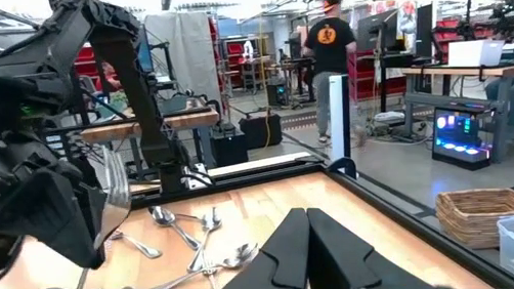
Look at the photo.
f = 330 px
Question: In top-left-origin pixel coordinates, would checking whether the y of the fork at pixel (x=117, y=203) exceeds the y of the shiny spoon at pixel (x=247, y=250) return true?
Answer: no

Question: If you read the photo like a line of English text, does the fork at pixel (x=117, y=203) come before or after the middle?
Answer: before

Question: Using top-left origin pixel coordinates, which of the shiny spoon at pixel (x=247, y=250) or the fork at pixel (x=117, y=203) has the maximum vertical coordinate?
Answer: the shiny spoon

Question: If the shiny spoon at pixel (x=247, y=250) were stacked directly on top of the fork at pixel (x=117, y=203), which way would the shiny spoon at pixel (x=247, y=250) have to shift sideways in the image: right or left?
Answer: left

